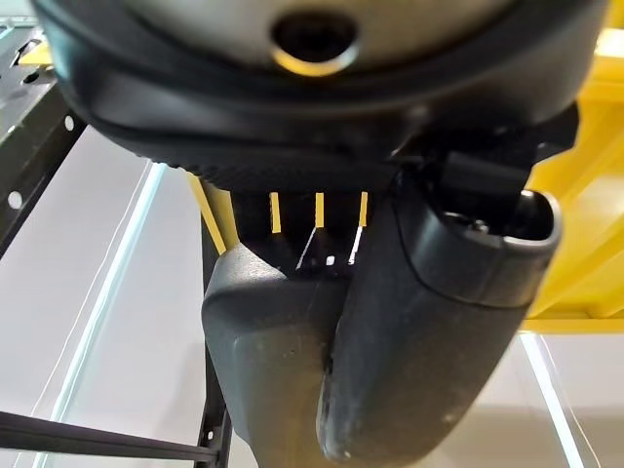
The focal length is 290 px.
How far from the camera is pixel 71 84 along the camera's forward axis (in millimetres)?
50

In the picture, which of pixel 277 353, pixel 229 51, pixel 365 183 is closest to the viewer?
pixel 229 51

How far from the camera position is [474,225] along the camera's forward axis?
0.06 metres

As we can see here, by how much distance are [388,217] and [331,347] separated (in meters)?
0.06

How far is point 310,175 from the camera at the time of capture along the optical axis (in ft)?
0.23

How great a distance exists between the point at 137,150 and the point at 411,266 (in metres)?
0.06

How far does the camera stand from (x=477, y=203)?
0.06 metres

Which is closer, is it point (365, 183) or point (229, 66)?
point (229, 66)

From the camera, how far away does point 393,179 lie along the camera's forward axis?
0.231 ft

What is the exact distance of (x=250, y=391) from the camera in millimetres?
126

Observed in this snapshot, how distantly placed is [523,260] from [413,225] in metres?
0.02

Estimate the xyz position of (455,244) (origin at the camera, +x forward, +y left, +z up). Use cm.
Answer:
(6.1, -2.8, 0.1)

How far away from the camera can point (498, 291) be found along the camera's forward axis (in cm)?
6.3

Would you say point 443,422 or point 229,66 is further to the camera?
point 443,422

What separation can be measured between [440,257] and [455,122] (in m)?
0.03

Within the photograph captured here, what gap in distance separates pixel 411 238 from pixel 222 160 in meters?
0.04

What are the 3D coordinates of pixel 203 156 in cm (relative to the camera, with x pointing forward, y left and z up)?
(6.1, 2.5, 1.9)

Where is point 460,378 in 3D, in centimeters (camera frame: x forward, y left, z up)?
(7.9, -3.7, -3.4)

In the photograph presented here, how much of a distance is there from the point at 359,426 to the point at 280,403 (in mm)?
44

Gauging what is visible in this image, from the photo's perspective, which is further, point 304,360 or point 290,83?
point 304,360

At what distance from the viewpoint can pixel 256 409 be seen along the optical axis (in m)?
0.13

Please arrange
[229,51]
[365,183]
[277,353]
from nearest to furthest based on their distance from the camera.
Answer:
[229,51]
[365,183]
[277,353]

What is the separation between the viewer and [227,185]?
0.08m
